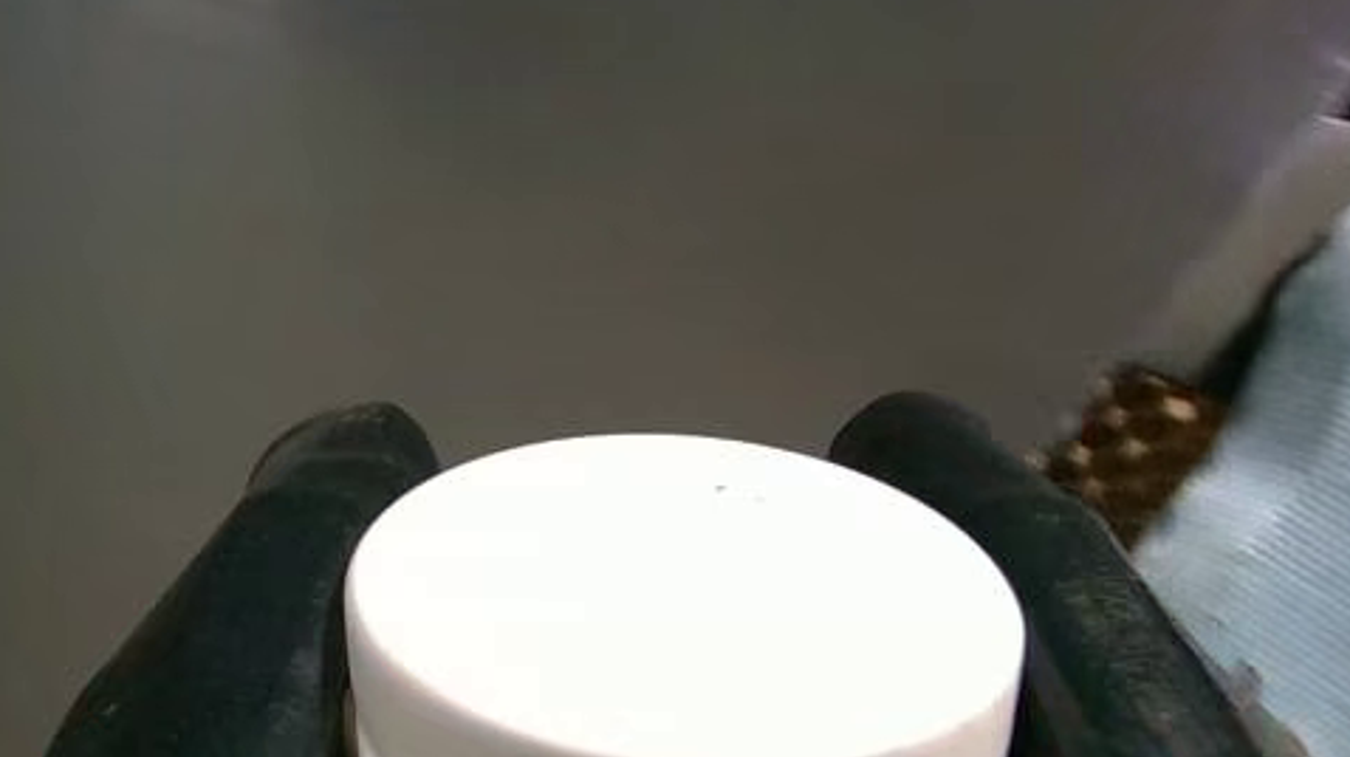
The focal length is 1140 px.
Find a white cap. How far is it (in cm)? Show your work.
Position in the image: (687, 684)
Opposite edges: (360, 751), (1004, 751)
Apparent size = 1004 - 360 = 644 px
Actual size: about 3.3 cm
Distance from the camera = focal length * actual size / apparent size = 1140 * 3.3 / 644 = 5.8 cm
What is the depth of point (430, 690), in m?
0.056
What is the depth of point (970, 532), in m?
0.076
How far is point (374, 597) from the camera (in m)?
0.063
